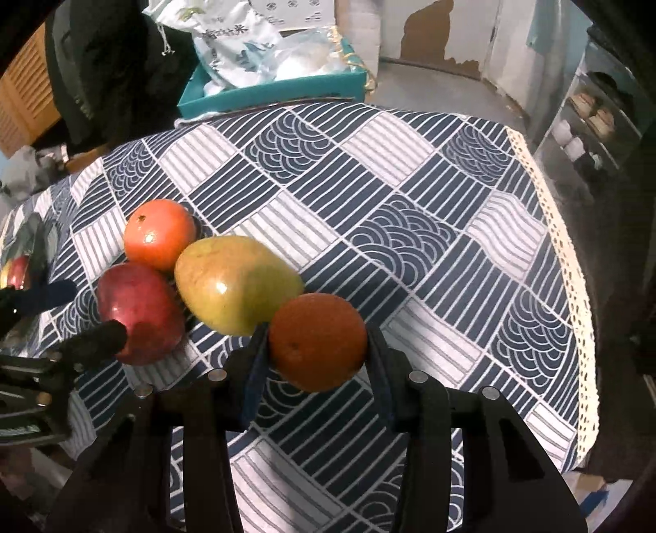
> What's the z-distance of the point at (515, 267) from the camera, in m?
Approx. 0.170 metres
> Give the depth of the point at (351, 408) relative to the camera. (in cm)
Approx. 14.8 centimetres
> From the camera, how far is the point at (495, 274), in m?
Approx. 0.174 metres
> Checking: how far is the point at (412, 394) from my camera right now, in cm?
Approx. 6.7 centimetres
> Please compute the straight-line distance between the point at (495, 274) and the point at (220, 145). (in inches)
Approx. 11.8 inches
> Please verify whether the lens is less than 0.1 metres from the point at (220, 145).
No
